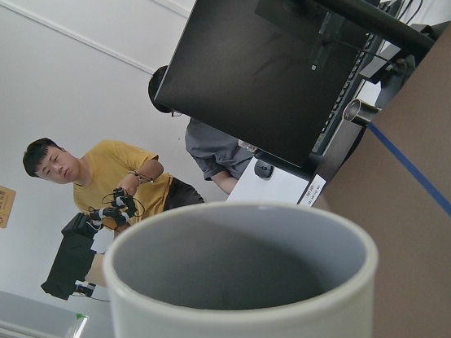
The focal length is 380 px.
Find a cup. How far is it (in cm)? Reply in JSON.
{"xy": [225, 284], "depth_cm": 15.3}
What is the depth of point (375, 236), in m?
0.529
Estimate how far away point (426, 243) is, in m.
0.445
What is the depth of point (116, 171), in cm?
206.1
